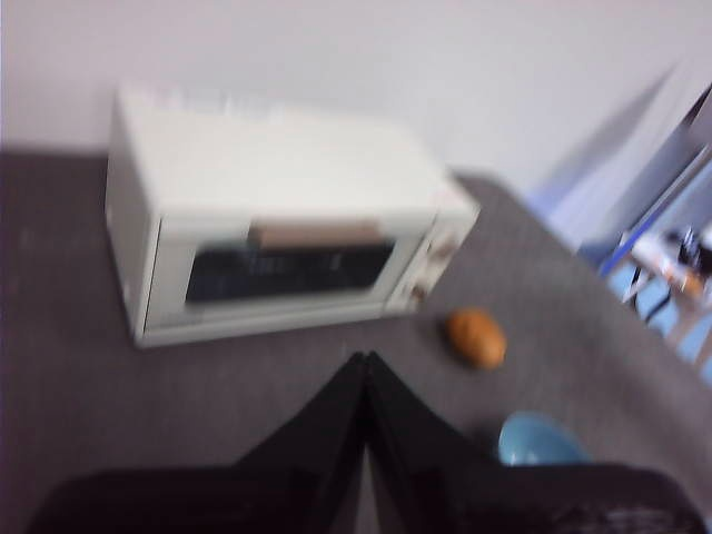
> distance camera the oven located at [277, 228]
~452 mm
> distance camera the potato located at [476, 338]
~666 mm
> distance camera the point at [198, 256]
~445 mm
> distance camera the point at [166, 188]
~411 mm
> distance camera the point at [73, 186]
~660 mm
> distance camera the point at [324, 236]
~482 mm
